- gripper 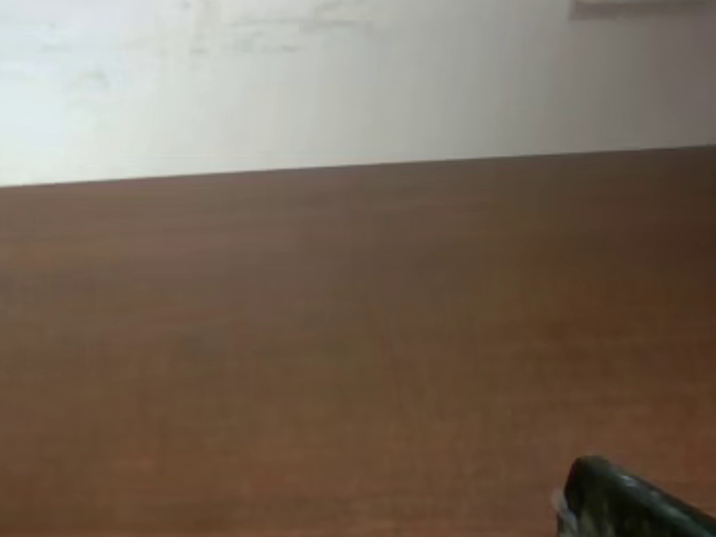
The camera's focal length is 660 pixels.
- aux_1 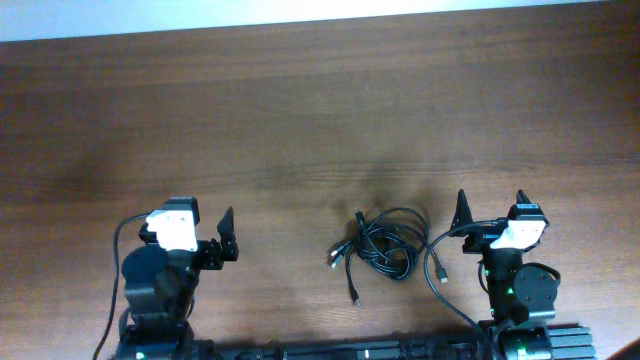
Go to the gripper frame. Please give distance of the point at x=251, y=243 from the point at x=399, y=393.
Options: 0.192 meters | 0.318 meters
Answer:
0.192 meters
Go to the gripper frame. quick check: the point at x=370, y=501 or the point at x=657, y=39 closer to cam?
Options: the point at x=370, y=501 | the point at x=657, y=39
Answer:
the point at x=370, y=501
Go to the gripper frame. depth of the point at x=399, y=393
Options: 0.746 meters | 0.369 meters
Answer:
0.369 meters
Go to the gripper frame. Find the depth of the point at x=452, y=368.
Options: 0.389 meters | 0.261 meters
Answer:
0.389 meters
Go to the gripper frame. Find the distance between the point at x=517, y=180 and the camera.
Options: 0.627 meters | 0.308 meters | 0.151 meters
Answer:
0.627 meters
